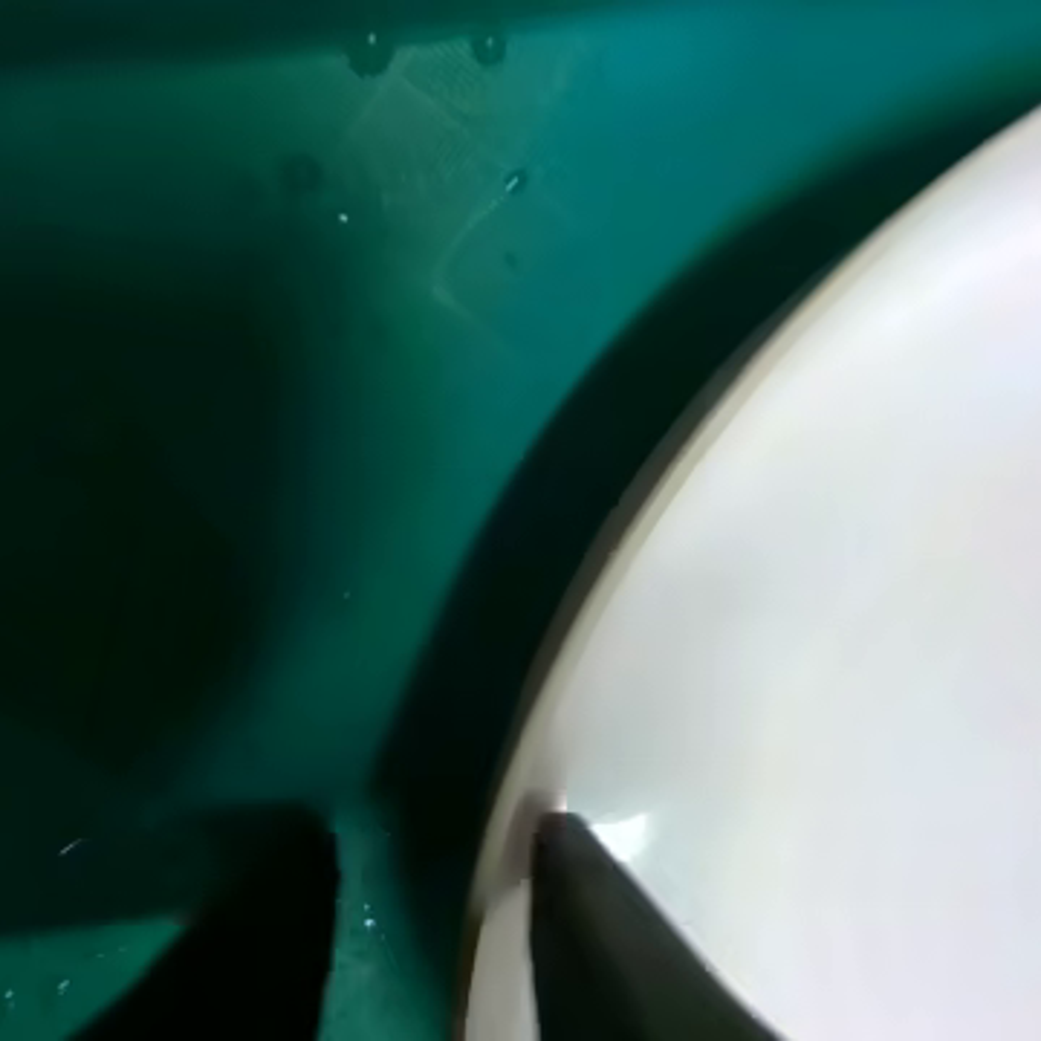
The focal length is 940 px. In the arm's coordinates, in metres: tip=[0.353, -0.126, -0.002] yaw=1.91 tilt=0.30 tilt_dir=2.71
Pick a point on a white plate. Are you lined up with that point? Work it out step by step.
White plate: pixel (938, 727)
Where the gripper would land: (414, 830)
Error right in the picture ~ 0.066 m
Error up in the picture ~ 0.004 m
Picture right, in the arm's axes = (cos(yaw), sin(yaw)) = (cos(1.91), sin(1.91)) = (-0.333, 0.943)
Picture up, in the arm's axes = (-sin(yaw), cos(yaw)) = (-0.943, -0.333)
Move = error right * picture right + error up * picture up = 0.066 * (-0.333, 0.943) + 0.004 * (-0.943, -0.333) = (-0.026, 0.061) m
New position = tip + move = (0.353, -0.126) + (-0.026, 0.061) = (0.327, -0.065) m
Length of the move = sqrt((-0.026)**2 + 0.061**2) = 0.066 m
Lined up (within 0.02 m)? 0.066 >= 0.02, so no
